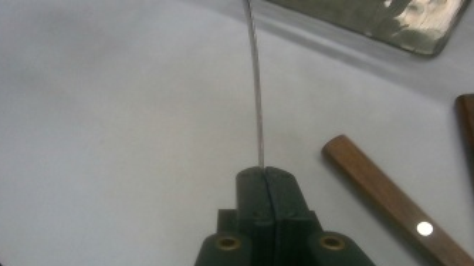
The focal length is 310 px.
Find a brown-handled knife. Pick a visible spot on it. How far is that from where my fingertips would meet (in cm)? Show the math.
Where the fingertips would meet: at (259, 189), depth ≈ 11.2 cm
Brown-handled knife: at (433, 242), depth ≈ 13.5 cm
Ahead = object depth - fingertip depth = 13.5 - 11.2 = 2.3 cm
Right of the fingertips ≈ 7.9 cm
Down from the fingertips ≈ 2.5 cm
Straight-line distance = sqrt(ahead^2 + right^2 + down^2) = sqrt(2.3^2 + 7.9^2 + 2.5^2) = 8.6 cm
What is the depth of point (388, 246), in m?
0.147
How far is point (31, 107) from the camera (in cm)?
21.9
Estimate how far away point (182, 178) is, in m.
0.178
